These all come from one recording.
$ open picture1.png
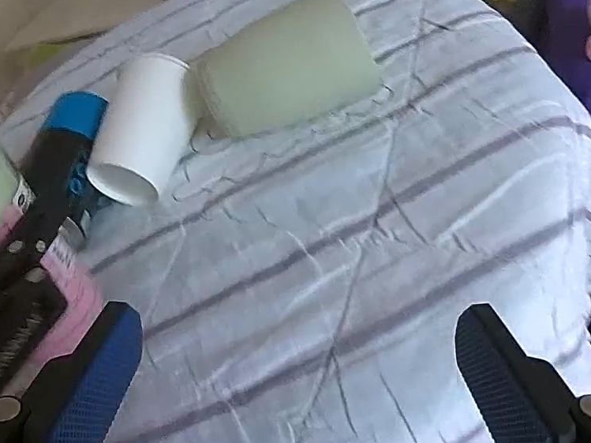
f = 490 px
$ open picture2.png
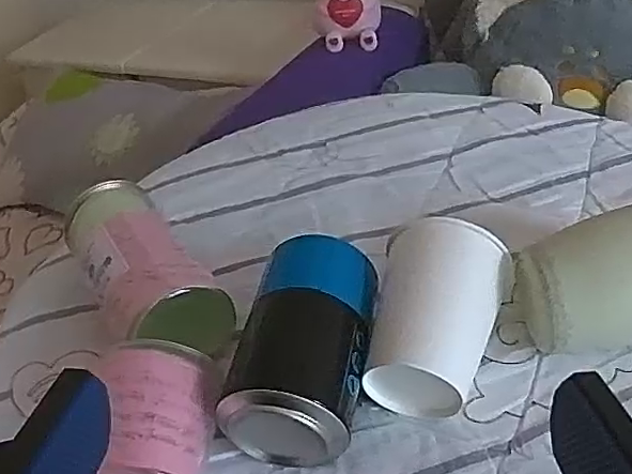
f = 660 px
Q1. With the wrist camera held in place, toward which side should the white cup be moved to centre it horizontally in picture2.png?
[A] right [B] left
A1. B

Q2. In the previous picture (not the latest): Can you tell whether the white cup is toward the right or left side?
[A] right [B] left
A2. B

